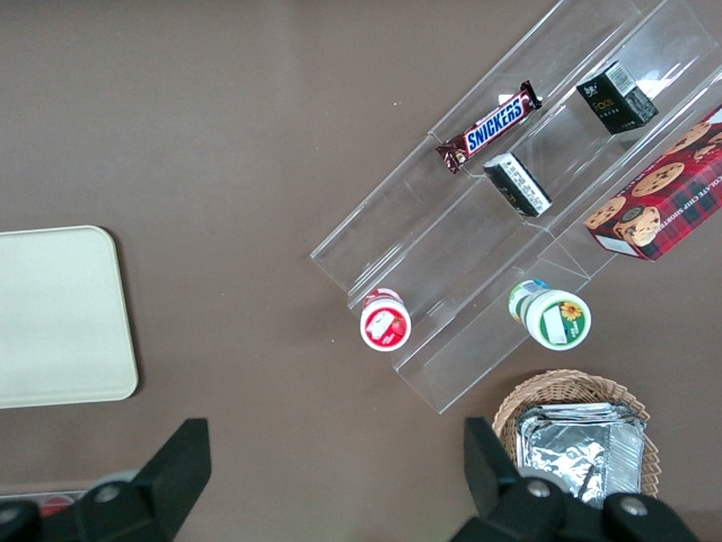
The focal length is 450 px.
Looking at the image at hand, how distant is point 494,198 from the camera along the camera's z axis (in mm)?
608

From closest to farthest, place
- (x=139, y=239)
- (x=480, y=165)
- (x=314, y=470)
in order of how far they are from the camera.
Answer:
(x=480, y=165), (x=139, y=239), (x=314, y=470)

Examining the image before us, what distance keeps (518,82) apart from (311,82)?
0.879 ft

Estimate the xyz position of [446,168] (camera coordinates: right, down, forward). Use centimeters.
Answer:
(10.5, -13.3, 60.3)

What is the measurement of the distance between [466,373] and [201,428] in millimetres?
514

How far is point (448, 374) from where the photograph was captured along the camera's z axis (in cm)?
62.2

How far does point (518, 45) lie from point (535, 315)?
1.240 ft

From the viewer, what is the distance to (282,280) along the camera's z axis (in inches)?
24.95

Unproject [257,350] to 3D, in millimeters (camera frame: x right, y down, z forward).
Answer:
(-160, 120, 649)

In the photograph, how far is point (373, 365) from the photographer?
648 millimetres

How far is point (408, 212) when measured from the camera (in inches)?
24.23

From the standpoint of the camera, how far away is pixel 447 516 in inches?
26.91

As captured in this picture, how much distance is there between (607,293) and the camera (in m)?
0.630

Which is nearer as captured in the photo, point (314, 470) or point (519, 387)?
point (519, 387)

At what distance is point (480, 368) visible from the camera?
23.82 inches

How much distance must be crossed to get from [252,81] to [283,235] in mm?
205

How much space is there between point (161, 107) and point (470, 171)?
16.47 inches

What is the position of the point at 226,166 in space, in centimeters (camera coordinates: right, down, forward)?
(-19.2, -13.7, 60.9)

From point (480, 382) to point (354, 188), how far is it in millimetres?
334

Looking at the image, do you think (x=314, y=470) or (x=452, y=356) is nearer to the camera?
(x=452, y=356)

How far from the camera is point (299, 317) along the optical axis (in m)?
0.640

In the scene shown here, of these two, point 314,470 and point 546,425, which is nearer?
point 546,425

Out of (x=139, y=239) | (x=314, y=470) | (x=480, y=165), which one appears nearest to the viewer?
(x=480, y=165)
